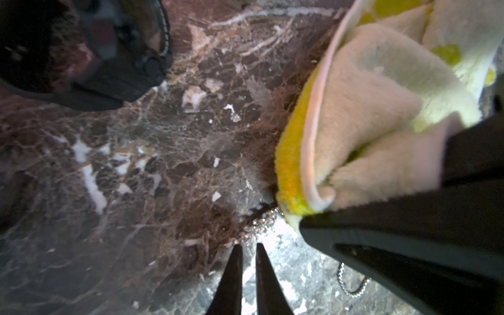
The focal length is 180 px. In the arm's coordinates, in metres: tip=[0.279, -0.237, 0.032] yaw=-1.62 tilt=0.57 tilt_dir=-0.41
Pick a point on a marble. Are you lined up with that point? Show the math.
Marble: at (135, 189)
Spot straight below the gripper: (241, 238)
Offset right in the image ~ -0.063 m
Offset up in the image ~ 0.031 m
Image right, in the arm's axes = (cos(yaw), sin(yaw)) = (cos(-1.62), sin(-1.62)) = (-0.049, -0.999)
Image up, in the arm's axes = (-sin(yaw), cos(yaw)) = (0.999, -0.049)
Move = offset right * image right + offset up * image up = -0.063 * (-0.049, -0.999) + 0.031 * (0.999, -0.049) = (0.034, 0.061) m
New position = tip + move = (0.279, -0.237) + (0.034, 0.061) = (0.313, -0.176) m
Length of the move = sqrt(0.034**2 + 0.061**2) = 0.070 m
Lined up (within 0.02 m)? 0.070 >= 0.02, so no
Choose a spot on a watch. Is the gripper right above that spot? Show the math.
Watch: at (125, 27)
Spot straight below the gripper: (241, 238)
Offset right in the image ~ -0.052 m
Offset up in the image ~ 0.092 m
Image right, in the arm's axes = (cos(yaw), sin(yaw)) = (cos(-1.62), sin(-1.62)) = (-0.049, -0.999)
Image up, in the arm's axes = (-sin(yaw), cos(yaw)) = (0.999, -0.049)
Move = offset right * image right + offset up * image up = -0.052 * (-0.049, -0.999) + 0.092 * (0.999, -0.049) = (0.094, 0.047) m
New position = tip + move = (0.279, -0.237) + (0.094, 0.047) = (0.373, -0.190) m
Length of the move = sqrt(0.094**2 + 0.047**2) = 0.105 m
Lined up (within 0.02 m)? 0.105 >= 0.02, so no
